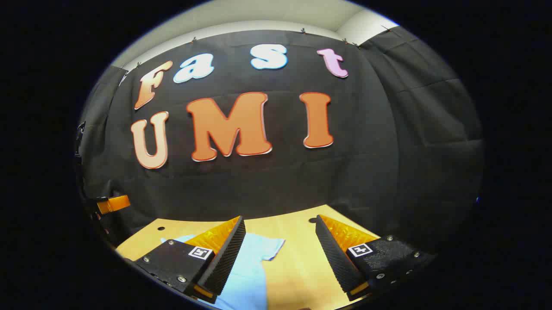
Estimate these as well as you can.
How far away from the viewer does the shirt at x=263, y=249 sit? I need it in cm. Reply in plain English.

From the lens, the shirt at x=263, y=249 is about 38.2 cm away.

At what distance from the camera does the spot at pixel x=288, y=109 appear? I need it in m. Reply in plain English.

Looking through the camera, the spot at pixel x=288, y=109 is about 0.579 m away.

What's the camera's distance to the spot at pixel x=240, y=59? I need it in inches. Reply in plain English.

The distance from the camera to the spot at pixel x=240, y=59 is 18.7 in.

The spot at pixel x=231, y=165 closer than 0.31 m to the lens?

No.

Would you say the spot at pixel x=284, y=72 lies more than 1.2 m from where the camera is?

No.

